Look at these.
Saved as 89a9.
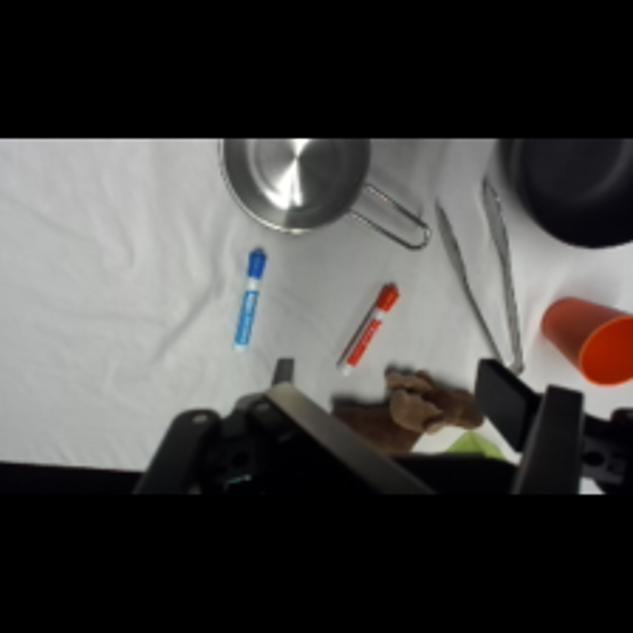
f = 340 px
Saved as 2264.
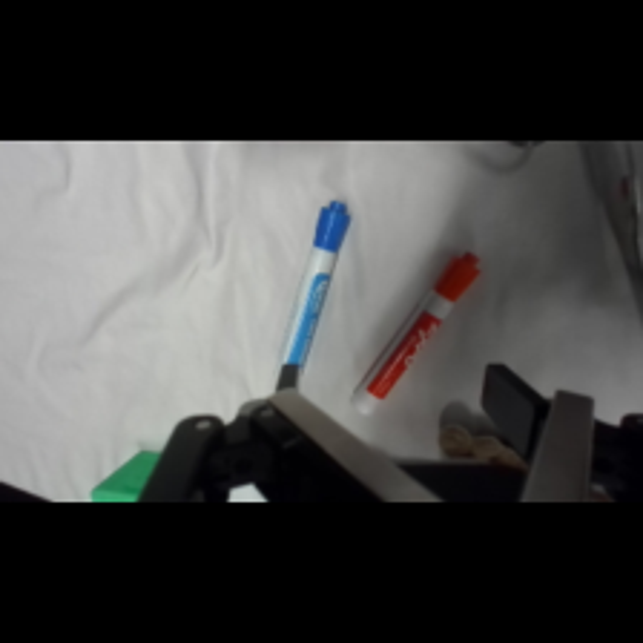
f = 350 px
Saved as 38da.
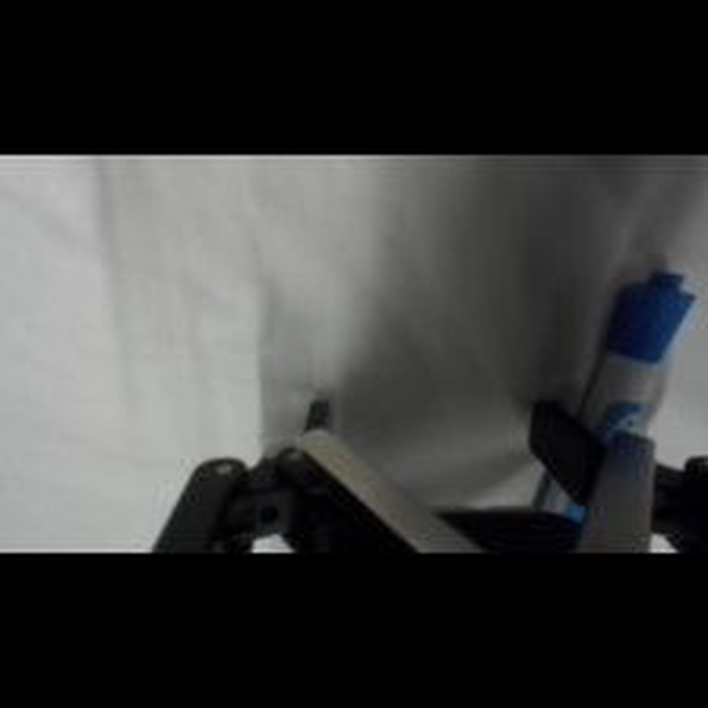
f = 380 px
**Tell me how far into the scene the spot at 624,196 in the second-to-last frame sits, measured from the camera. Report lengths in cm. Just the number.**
18.3

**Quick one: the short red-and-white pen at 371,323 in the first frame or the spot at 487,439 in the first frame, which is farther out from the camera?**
spot at 487,439 in the first frame

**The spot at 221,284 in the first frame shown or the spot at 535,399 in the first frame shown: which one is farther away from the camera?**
spot at 221,284 in the first frame shown

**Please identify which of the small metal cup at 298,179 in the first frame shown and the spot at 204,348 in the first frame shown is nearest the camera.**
small metal cup at 298,179 in the first frame shown

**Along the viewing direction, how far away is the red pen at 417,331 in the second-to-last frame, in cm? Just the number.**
20.8

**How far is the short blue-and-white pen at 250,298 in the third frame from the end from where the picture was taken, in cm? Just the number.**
38.7

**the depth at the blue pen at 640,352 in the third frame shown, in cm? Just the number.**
12.7

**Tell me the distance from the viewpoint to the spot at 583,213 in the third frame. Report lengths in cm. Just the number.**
12.7

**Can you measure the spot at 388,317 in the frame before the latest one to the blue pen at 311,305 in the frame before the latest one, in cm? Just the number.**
5.1

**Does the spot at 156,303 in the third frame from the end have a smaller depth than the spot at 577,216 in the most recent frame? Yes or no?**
No.

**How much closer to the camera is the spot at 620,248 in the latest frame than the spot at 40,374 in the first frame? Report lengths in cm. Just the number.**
30.3

